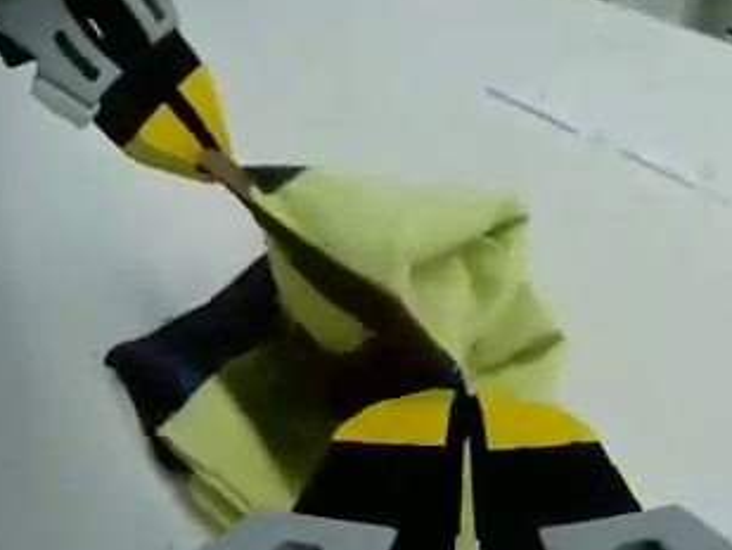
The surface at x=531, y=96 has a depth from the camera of 50 cm.
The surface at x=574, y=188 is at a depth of 37 cm.
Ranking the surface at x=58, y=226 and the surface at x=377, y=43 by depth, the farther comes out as the surface at x=377, y=43.
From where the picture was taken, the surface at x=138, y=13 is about 19 cm away.
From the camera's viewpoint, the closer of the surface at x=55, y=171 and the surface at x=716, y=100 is the surface at x=55, y=171.
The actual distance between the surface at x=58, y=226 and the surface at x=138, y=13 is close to 24 cm.
